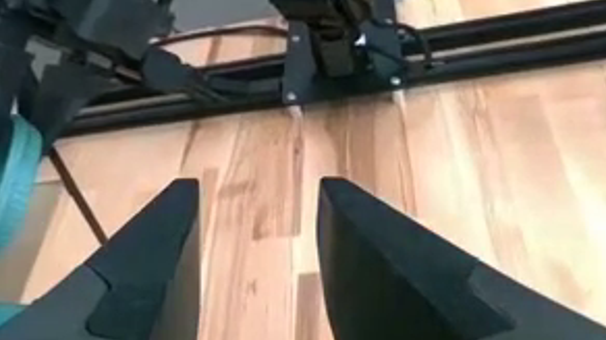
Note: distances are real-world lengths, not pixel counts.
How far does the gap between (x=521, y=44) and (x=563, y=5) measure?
7.1 centimetres

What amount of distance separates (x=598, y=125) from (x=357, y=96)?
22.5cm

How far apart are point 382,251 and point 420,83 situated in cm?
65.2

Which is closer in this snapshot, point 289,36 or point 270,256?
point 270,256

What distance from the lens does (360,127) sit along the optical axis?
0.691 m

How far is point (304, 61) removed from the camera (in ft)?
2.436

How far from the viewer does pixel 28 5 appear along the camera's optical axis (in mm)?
350

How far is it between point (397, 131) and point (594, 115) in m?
0.171

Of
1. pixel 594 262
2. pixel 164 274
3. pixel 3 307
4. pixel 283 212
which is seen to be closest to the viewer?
pixel 164 274

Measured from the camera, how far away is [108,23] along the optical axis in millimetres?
363

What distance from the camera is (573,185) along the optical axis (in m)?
0.587

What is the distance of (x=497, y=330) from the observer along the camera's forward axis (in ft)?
0.216

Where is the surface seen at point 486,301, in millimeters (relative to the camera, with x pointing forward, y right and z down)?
(71, 18, 13)

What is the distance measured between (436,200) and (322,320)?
14.8cm

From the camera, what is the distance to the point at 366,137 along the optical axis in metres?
0.679

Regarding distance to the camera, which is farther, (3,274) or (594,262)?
(3,274)

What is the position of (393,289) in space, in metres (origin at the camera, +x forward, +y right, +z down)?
(0.079, 0.010, 0.013)

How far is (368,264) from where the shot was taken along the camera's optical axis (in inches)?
3.36

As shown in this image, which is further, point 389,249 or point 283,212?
point 283,212

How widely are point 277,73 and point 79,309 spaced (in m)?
0.706

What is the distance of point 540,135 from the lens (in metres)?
0.633

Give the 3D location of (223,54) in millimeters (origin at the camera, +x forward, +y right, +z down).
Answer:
(837, -102, -146)

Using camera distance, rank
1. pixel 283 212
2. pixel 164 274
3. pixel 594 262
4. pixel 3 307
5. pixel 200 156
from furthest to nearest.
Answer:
1. pixel 200 156
2. pixel 283 212
3. pixel 594 262
4. pixel 3 307
5. pixel 164 274
